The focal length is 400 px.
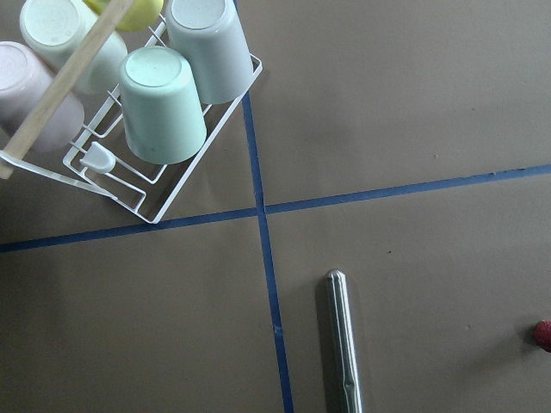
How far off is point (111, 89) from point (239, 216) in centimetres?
19.0

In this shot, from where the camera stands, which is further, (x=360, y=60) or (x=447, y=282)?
(x=360, y=60)

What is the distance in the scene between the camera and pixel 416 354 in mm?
433

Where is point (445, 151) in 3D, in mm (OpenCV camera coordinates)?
(194, -66, 457)

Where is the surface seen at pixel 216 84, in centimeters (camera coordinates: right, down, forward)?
(-5.4, -11.2, 36.3)

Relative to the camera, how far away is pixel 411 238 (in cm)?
44.8

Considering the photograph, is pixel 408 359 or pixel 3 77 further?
pixel 408 359

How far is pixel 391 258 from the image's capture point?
1.464 ft

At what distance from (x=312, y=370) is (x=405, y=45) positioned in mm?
388

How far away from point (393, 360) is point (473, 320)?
0.098 m

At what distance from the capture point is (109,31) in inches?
13.04

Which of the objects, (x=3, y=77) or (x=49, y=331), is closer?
(x=3, y=77)

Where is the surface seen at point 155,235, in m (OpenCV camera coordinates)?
(-0.138, 0.030, 0.460)

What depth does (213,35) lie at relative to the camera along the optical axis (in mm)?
324

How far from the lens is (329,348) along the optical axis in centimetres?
43.7

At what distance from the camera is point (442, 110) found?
46.3cm

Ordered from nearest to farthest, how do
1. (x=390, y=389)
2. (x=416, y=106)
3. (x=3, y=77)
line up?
(x=3, y=77) < (x=390, y=389) < (x=416, y=106)

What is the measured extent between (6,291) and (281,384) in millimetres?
331

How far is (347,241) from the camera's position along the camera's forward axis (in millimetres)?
450

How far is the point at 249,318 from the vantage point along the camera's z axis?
445 mm

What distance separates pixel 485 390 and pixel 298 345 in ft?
0.670

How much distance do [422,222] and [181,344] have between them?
30.1 cm

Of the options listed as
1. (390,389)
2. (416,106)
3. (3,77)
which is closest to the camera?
(3,77)
